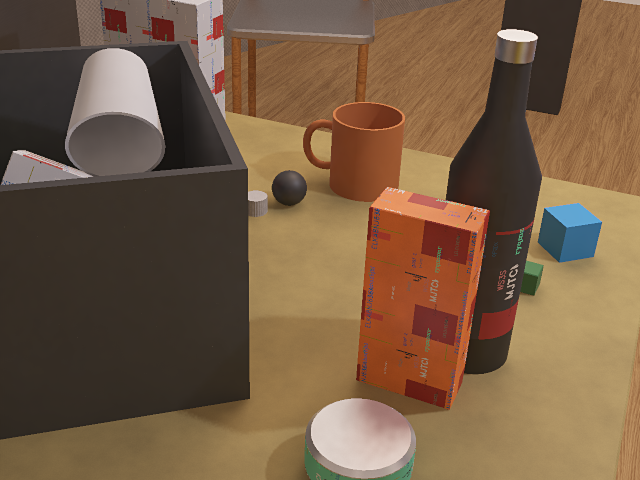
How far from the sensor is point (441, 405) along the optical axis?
71.8 centimetres

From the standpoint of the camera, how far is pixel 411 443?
63.4cm

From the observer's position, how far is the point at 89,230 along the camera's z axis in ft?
1.957

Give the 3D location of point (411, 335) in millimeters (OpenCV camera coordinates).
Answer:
(76, 79, 696)

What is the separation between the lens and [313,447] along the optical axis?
62.7 centimetres

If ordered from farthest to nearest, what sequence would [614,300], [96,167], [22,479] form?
[614,300] > [96,167] > [22,479]

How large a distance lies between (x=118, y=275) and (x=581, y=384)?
1.376 feet

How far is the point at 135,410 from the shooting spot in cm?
69.1

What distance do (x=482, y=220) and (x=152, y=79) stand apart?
1.287ft

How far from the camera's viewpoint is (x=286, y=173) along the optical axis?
3.275ft

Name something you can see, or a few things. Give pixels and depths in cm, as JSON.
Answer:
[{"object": "cup", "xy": [114, 134], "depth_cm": 79.3}, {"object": "cube", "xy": [569, 232], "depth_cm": 91.0}]

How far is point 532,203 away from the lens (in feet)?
2.237

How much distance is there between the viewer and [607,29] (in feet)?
13.743

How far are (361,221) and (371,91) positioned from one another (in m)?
2.413

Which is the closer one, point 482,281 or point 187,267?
point 187,267

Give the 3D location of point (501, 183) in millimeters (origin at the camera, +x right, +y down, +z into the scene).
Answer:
(144, -45, 662)

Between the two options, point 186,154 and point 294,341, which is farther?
point 186,154

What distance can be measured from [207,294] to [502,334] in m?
0.269
